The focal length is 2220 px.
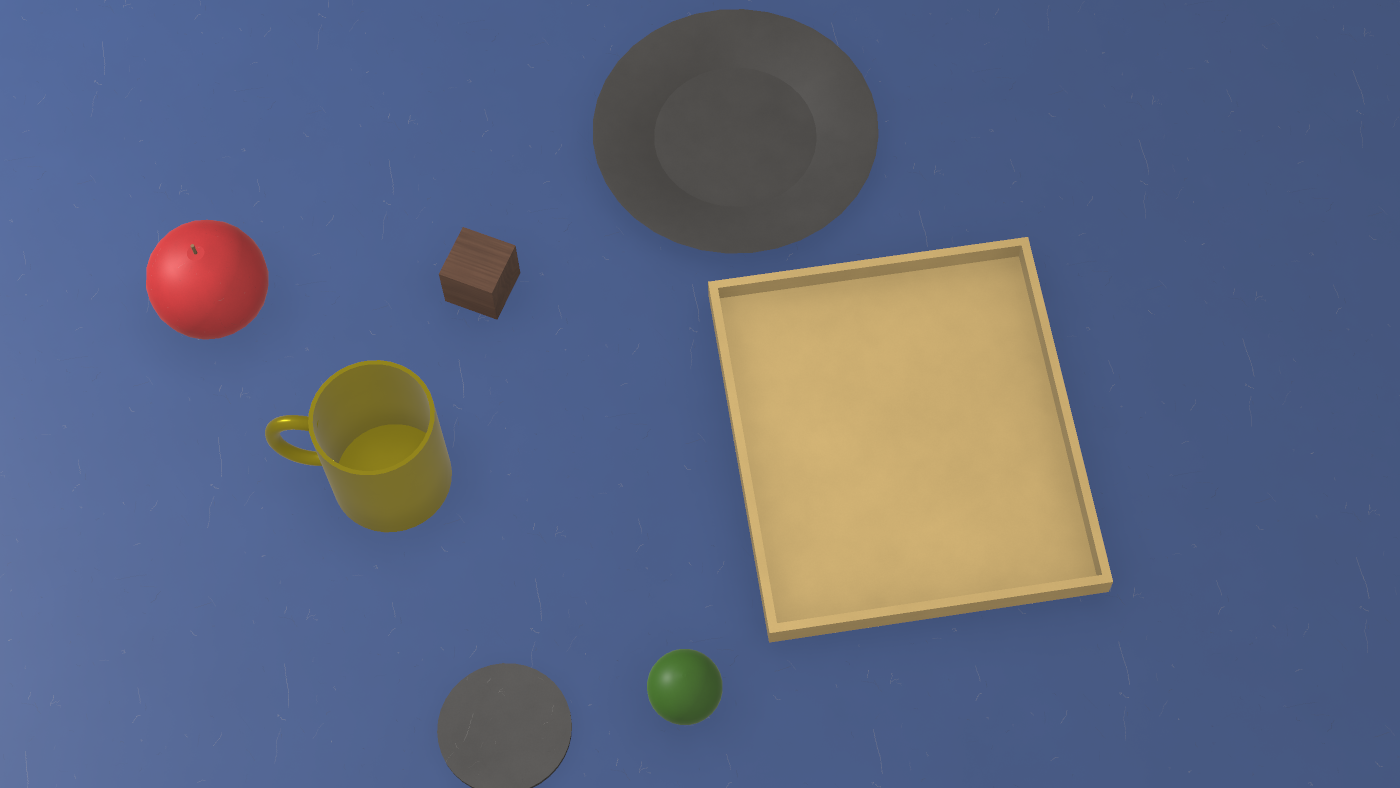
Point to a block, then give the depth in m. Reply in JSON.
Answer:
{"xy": [479, 273], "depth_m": 1.553}

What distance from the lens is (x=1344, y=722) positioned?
145.1 cm

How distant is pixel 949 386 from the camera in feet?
5.098

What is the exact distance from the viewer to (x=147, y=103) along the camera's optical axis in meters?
1.664

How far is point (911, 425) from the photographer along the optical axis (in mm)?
1541

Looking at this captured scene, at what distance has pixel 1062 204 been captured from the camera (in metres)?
1.619

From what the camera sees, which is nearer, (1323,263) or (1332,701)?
(1332,701)

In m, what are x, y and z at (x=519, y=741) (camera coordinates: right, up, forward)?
(-0.118, -0.227, 1.447)

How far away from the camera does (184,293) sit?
4.977 ft

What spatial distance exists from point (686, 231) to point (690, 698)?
0.360 metres

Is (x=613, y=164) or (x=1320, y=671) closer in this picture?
(x=1320, y=671)

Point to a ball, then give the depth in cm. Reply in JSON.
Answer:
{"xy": [684, 687], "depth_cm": 141.6}

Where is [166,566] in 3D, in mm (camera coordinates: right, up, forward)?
(-362, -117, 1506)

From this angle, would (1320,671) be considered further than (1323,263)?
No

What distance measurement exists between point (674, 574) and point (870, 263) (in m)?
0.267

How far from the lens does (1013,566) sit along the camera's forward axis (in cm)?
149.6

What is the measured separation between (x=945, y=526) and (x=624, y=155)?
1.199 feet

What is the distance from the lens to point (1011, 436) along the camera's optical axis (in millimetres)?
1537

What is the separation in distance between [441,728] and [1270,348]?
25.02 inches
